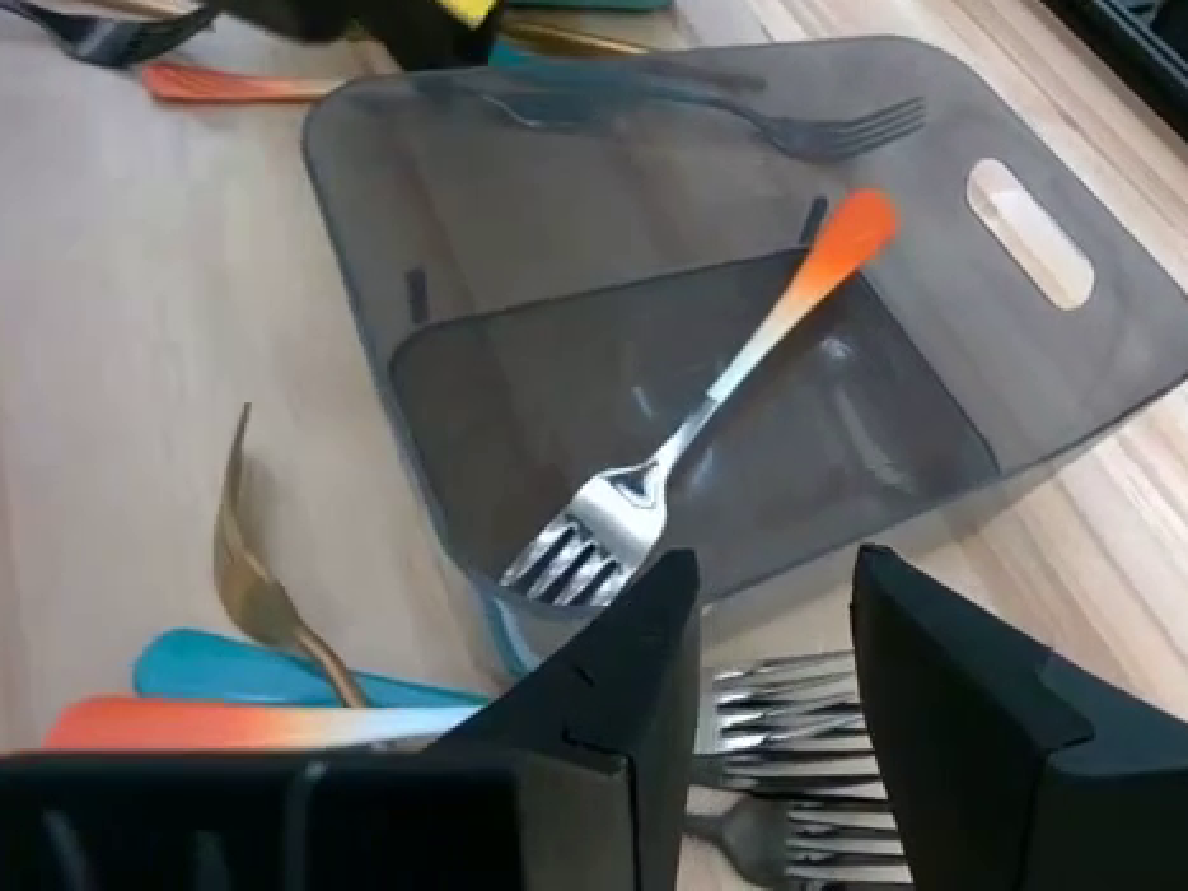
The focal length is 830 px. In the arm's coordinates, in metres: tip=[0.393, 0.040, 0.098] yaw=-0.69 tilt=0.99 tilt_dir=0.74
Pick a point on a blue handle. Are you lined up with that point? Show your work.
Blue handle: pixel (232, 663)
Where the gripper would land if lowered straight down: (652, 779)
Offset right in the picture ≈ -0.099 m
Offset up in the picture ≈ 0.018 m
Picture right, in the arm's axes = (cos(yaw), sin(yaw)) = (cos(-0.69), sin(-0.69)) = (0.771, -0.637)
Picture up, in the arm's axes = (-sin(yaw), cos(yaw)) = (0.637, 0.771)
Move = offset right × picture right + offset up × picture up = -0.099 × (0.771, -0.637) + 0.018 × (0.637, 0.771) = (-0.065, 0.077) m
Target = tip + move = (0.393, 0.040) + (-0.065, 0.077) = (0.328, 0.117) m
Distance to move = √((-0.065)² + 0.077²) = 0.101 m
Lined up (within 0.02 m)? 0.101 ≥ 0.02, so no
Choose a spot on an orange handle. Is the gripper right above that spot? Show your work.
Orange handle: pixel (207, 721)
Where the gripper would land if lowered straight down: (652, 779)
Offset right in the picture ≈ -0.096 m
Offset up in the picture ≈ 0.002 m
Picture right, in the arm's axes = (cos(yaw), sin(yaw)) = (cos(-0.69), sin(-0.69)) = (0.771, -0.637)
Picture up, in the arm's axes = (-sin(yaw), cos(yaw)) = (0.637, 0.771)
Move = offset right × picture right + offset up × picture up = -0.096 × (0.771, -0.637) + 0.002 × (0.637, 0.771) = (-0.073, 0.063) m
Target = tip + move = (0.393, 0.040) + (-0.073, 0.063) = (0.320, 0.103) m
Distance to move = √((-0.073)² + 0.063²) = 0.096 m
Lined up (within 0.02 m)? 0.096 ≥ 0.02, so no
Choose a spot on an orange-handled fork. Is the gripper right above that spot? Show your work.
Orange-handled fork: pixel (782, 319)
Where the gripper would land if lowered straight down: (652, 779)
Offset right in the picture ≈ 0.034 m
Offset up in the picture ≈ 0.138 m
Picture right, in the arm's axes = (cos(yaw), sin(yaw)) = (cos(-0.69), sin(-0.69)) = (0.771, -0.637)
Picture up, in the arm's axes = (-sin(yaw), cos(yaw)) = (0.637, 0.771)
Move = offset right × picture right + offset up × picture up = 0.034 × (0.771, -0.637) + 0.138 × (0.637, 0.771) = (0.114, 0.085) m
Target = tip + move = (0.393, 0.040) + (0.114, 0.085) = (0.507, 0.125) m
Distance to move = √(0.114² + 0.085²) = 0.142 m
Lined up (within 0.02 m)? 0.142 ≥ 0.02, so no
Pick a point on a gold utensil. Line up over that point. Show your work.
Gold utensil: pixel (250, 589)
Where the gripper would land if lowered straight down: (652, 779)
Offset right in the picture ≈ -0.097 m
Offset up in the picture ≈ 0.033 m
Picture right, in the arm's axes = (cos(yaw), sin(yaw)) = (cos(-0.69), sin(-0.69)) = (0.771, -0.637)
Picture up, in the arm's axes = (-sin(yaw), cos(yaw)) = (0.637, 0.771)
Move = offset right × picture right + offset up × picture up = -0.097 × (0.771, -0.637) + 0.033 × (0.637, 0.771) = (-0.054, 0.087) m
Target = tip + move = (0.393, 0.040) + (-0.054, 0.087) = (0.339, 0.127) m
Distance to move = √((-0.054)² + 0.087²) = 0.102 m
Lined up before moving (within 0.02 m)? 0.102 ≥ 0.02, so no
